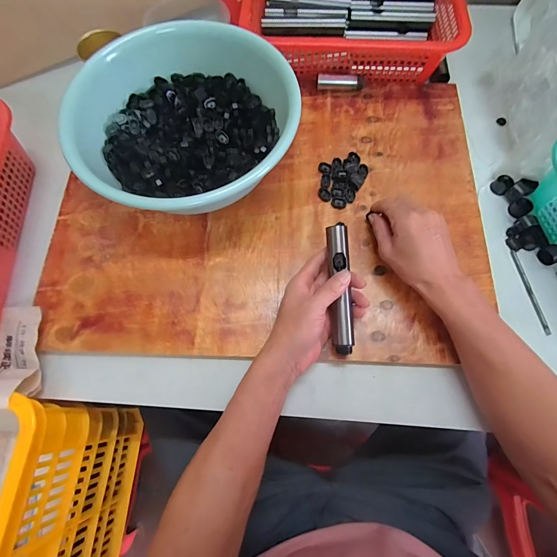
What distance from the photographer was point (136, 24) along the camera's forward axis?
1.819ft

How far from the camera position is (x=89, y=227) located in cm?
44.6

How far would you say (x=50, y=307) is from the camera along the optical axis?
407mm

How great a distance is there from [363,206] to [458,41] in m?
0.28

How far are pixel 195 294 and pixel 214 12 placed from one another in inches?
18.85

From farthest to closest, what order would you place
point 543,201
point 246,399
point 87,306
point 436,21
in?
point 436,21
point 543,201
point 87,306
point 246,399

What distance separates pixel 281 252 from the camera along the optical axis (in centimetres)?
44.1

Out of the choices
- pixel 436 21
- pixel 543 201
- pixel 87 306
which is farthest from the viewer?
pixel 436 21

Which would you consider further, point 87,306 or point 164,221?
point 164,221

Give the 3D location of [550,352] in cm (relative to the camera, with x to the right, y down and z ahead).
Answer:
(34.9, 9.5, 41.8)

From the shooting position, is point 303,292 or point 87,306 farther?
point 87,306

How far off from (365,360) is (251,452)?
0.545 ft

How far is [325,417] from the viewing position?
380 mm

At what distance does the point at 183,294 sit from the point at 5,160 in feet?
0.95

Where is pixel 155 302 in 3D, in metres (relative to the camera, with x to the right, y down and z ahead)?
(-0.157, 0.031, 0.414)

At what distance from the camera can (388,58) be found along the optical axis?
491mm

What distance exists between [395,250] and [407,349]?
0.398 feet

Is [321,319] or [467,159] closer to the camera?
[321,319]

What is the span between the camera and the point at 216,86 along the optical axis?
484mm

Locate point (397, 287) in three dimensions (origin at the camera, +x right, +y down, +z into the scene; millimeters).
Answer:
(156, 12, 426)

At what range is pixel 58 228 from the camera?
1.469 ft

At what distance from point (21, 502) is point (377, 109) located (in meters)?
0.67

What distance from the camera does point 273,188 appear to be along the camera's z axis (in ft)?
1.55
